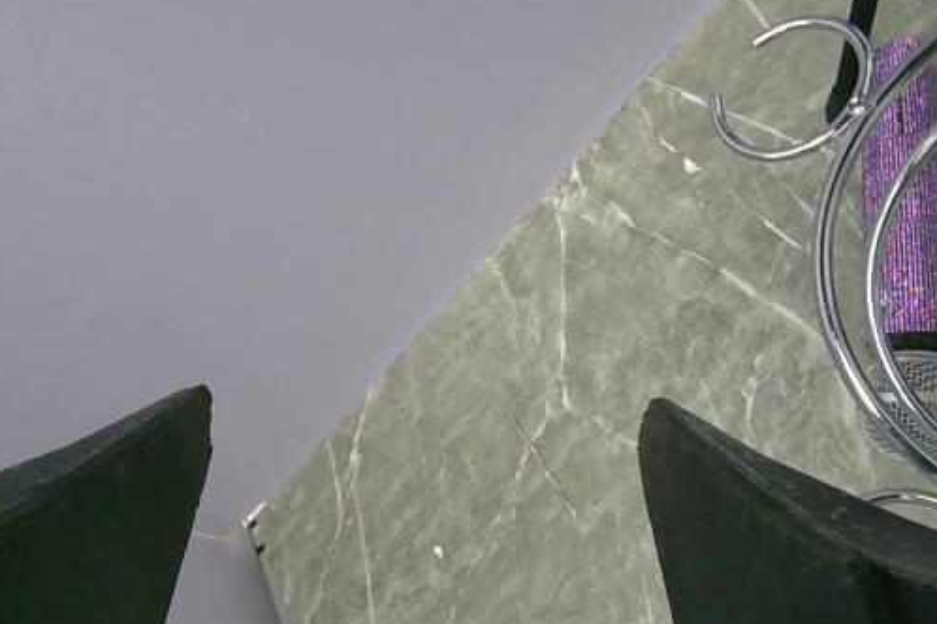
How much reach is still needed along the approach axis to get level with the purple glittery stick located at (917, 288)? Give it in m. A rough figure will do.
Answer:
0.17
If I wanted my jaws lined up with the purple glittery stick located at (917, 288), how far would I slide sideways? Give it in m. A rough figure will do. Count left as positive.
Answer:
-0.24
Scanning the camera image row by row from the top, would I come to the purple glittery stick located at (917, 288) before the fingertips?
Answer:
yes
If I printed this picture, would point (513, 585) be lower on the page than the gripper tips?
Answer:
yes
